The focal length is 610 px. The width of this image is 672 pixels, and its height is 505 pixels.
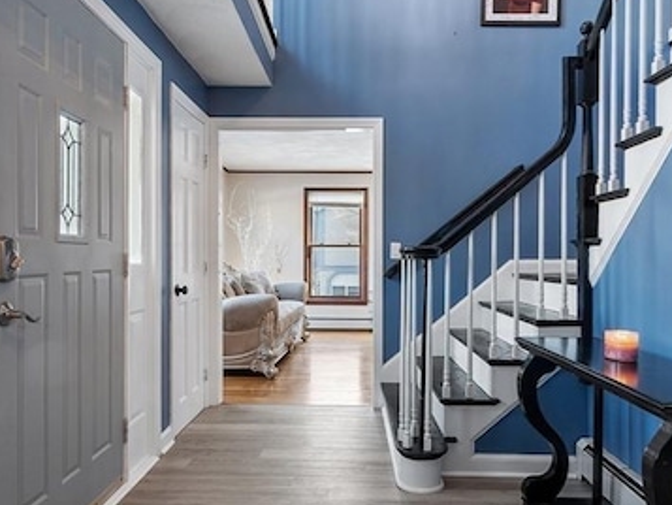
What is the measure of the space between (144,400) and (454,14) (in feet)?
9.98

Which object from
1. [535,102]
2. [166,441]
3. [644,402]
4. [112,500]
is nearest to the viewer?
[644,402]

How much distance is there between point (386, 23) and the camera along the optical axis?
4.04 metres

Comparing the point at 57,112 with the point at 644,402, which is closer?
the point at 644,402

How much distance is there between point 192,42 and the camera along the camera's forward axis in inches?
132

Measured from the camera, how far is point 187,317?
12.3 feet

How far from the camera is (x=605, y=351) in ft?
6.38

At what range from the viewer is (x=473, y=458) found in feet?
9.49

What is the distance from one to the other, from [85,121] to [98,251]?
507 mm

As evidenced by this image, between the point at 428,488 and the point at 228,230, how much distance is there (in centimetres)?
690

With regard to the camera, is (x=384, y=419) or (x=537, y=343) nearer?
(x=537, y=343)

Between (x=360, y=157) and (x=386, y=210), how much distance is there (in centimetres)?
405

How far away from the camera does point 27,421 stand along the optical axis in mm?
1934

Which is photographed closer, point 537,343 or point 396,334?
point 537,343

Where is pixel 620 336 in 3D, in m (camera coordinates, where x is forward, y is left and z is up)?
(1.89, -0.89, -0.26)

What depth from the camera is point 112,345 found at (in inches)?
102

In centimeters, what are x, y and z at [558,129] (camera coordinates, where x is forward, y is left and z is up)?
(394, -144, 80)

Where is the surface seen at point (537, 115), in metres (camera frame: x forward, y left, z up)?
(3.96, -1.32, 0.89)

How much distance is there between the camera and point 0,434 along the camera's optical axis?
5.85 ft

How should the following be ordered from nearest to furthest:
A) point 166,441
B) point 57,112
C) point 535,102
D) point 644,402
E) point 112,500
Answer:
point 644,402 → point 57,112 → point 112,500 → point 166,441 → point 535,102

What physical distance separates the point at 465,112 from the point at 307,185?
209 inches

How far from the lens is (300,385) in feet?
16.1

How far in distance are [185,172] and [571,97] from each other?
7.29ft
